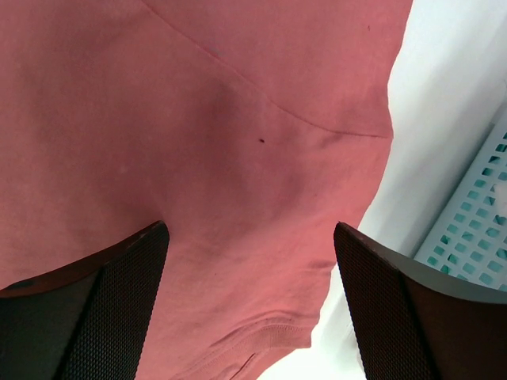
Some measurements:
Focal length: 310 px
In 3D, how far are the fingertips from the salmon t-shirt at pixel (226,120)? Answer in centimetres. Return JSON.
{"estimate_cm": 5.1}
